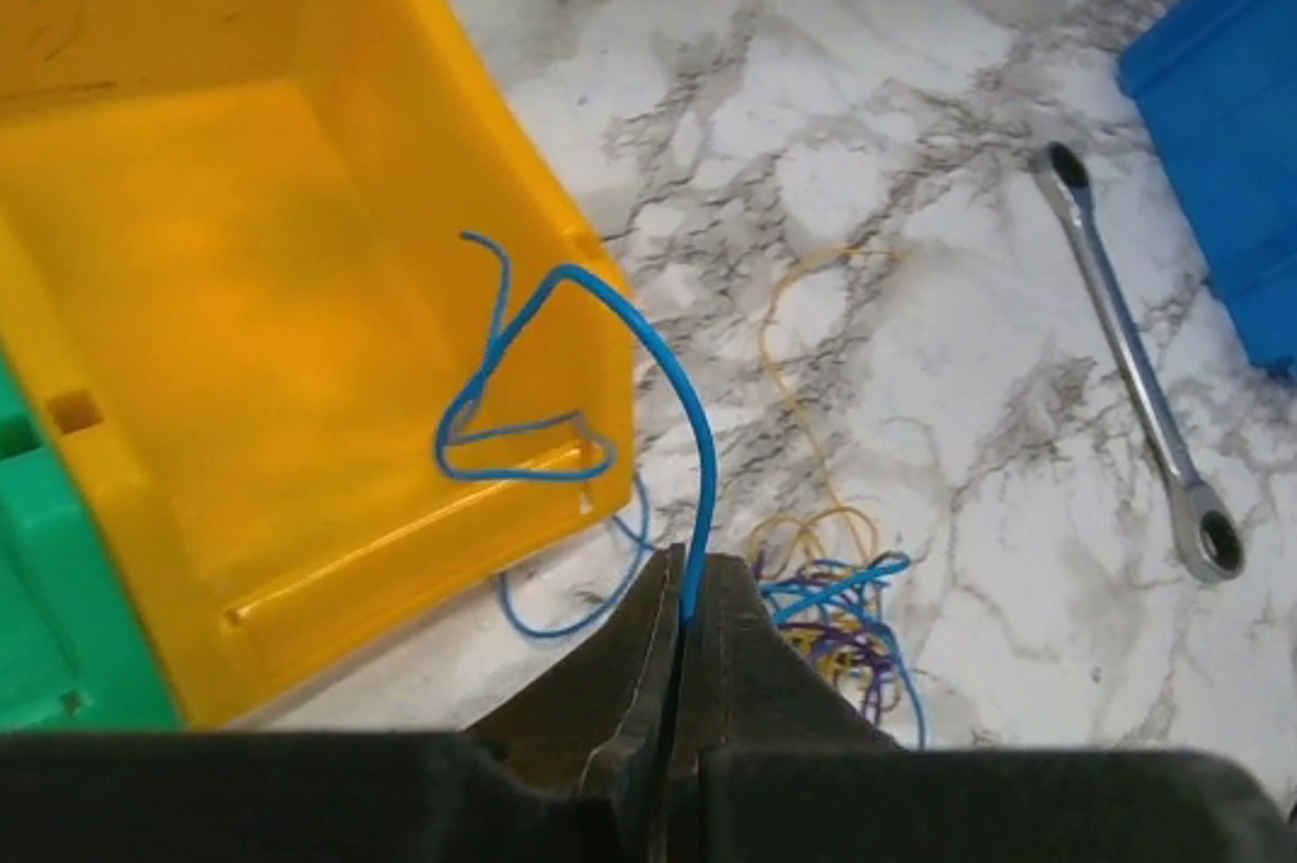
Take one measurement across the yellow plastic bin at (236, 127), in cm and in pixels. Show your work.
Actual size ≈ 12.0 cm
Edge pixels: (1, 341), (495, 88)
Apparent size = √((495 - 1)² + (341 - 88)²) = 555 px
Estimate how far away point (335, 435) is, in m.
0.259
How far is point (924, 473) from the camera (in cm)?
36.9
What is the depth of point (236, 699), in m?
0.196
